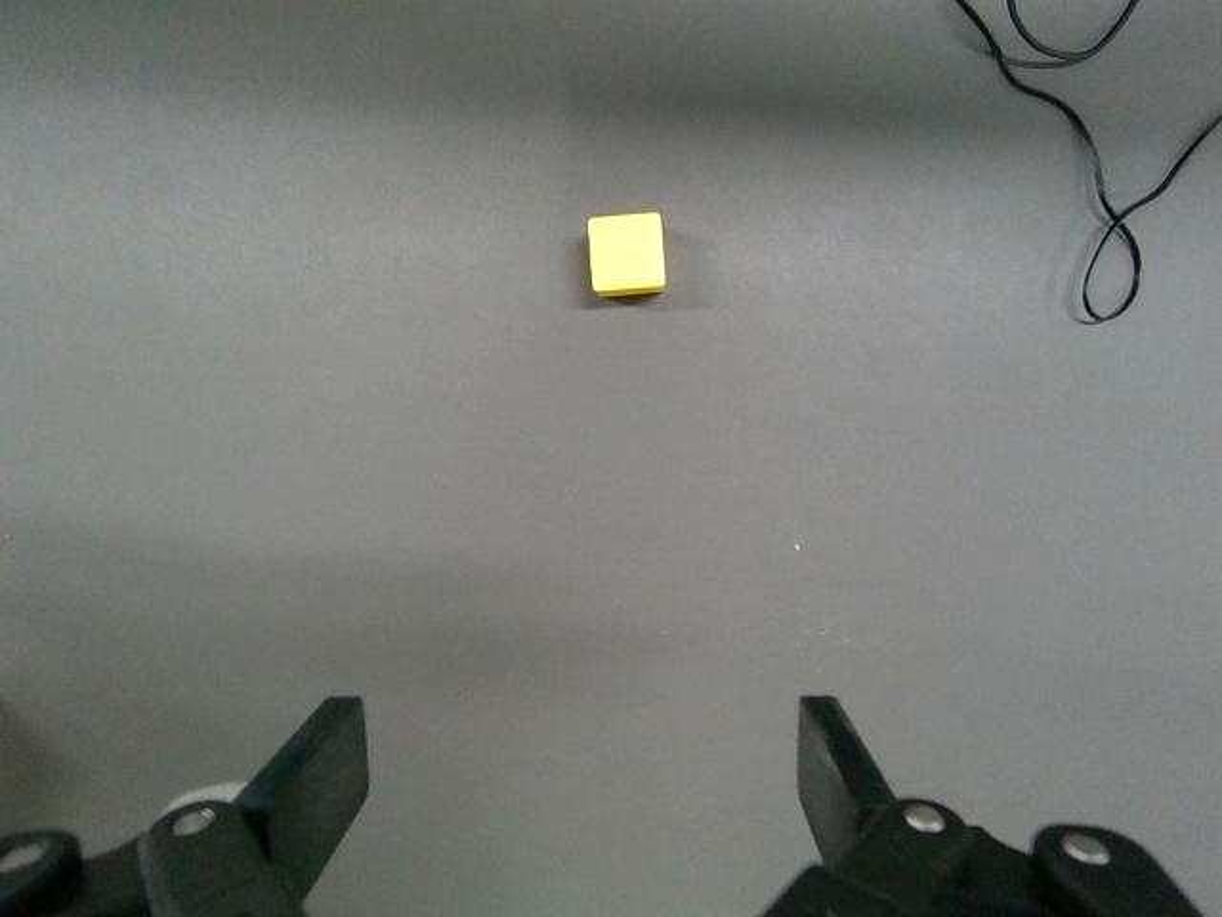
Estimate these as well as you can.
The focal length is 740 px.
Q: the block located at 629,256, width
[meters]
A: It's about 0.052 meters across.
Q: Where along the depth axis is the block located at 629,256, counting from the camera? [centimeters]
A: It's roughly 50.0 centimeters from the lens.
